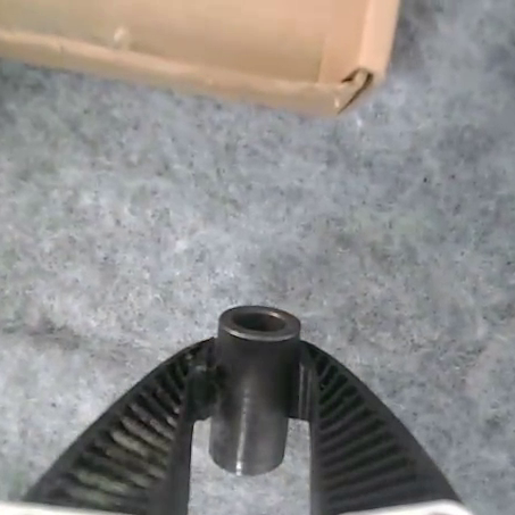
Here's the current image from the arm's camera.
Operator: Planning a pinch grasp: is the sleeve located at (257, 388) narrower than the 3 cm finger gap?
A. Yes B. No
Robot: A
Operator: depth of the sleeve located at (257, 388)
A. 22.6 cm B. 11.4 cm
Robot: B
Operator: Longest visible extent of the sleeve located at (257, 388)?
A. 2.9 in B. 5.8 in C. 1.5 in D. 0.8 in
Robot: C
